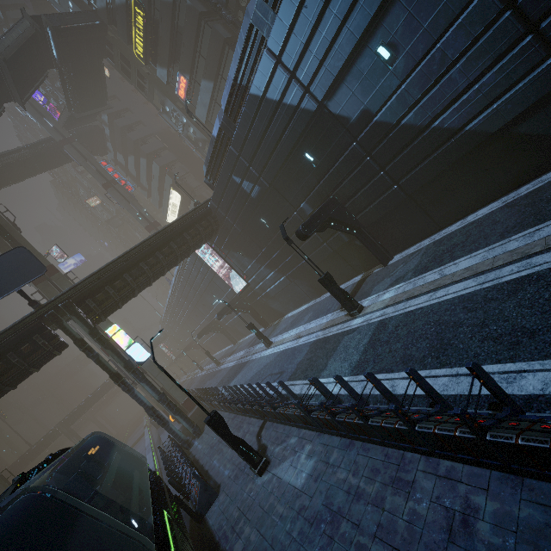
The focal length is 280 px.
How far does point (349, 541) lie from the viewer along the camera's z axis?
5043 mm

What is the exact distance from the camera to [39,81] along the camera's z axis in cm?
3080

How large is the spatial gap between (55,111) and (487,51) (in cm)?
6774

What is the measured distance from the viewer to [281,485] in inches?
303

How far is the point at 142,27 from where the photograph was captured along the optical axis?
27.7 metres

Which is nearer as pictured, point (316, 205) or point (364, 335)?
point (364, 335)

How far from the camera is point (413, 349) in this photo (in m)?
7.91

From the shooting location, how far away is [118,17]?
29031mm

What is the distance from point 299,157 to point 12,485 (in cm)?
1636

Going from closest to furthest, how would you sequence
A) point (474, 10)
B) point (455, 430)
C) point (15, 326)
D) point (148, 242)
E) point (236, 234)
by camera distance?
1. point (455, 430)
2. point (474, 10)
3. point (15, 326)
4. point (148, 242)
5. point (236, 234)

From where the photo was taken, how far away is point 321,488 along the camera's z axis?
6.53 metres

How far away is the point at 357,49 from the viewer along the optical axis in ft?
35.7

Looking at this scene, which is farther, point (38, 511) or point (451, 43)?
point (451, 43)

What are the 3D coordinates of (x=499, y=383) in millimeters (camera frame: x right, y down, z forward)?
(4210, 2028, 5172)

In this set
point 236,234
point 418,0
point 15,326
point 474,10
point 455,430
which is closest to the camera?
point 455,430

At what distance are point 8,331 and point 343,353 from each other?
57.8 feet

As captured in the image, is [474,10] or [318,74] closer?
[474,10]

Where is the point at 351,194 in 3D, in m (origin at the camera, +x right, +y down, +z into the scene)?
(4.07, -4.35, 14.73)

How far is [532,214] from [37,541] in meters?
14.2

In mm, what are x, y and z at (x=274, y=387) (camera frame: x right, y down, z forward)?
(-54, 4668, 11445)

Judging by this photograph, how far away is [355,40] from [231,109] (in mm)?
8345

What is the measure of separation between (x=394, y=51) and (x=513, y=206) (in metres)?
7.15

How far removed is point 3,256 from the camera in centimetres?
1451
